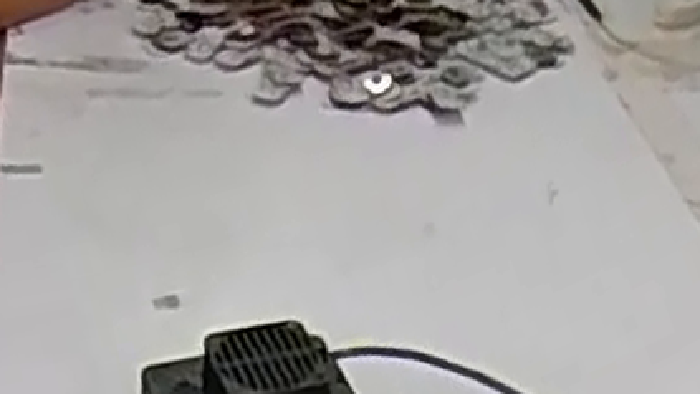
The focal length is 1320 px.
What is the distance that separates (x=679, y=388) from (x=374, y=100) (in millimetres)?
283

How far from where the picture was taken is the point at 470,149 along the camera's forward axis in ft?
2.479

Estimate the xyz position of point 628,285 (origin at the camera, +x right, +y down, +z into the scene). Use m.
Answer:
(0.140, 0.044, 0.655)

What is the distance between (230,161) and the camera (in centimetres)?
70.2

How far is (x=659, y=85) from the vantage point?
2.824 ft

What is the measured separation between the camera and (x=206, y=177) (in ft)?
2.240

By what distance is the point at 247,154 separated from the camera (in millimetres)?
713

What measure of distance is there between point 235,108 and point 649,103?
26.8cm

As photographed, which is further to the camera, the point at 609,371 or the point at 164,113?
the point at 164,113

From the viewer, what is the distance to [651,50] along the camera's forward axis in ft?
2.958

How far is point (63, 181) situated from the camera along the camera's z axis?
2.252 feet

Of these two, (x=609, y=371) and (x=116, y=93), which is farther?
(x=116, y=93)

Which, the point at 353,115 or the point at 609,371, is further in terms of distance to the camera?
the point at 353,115

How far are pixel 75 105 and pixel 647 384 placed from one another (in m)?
0.362

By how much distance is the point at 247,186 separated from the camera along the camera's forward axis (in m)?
0.680

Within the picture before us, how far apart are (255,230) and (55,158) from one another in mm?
128

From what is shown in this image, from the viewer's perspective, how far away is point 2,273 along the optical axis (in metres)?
0.615

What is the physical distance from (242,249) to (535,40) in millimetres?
340

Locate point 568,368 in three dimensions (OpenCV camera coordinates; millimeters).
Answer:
(99, 78, 590)

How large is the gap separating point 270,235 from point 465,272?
0.319 feet

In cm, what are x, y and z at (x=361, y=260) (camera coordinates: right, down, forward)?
(0.6, 3.1, 63.5)
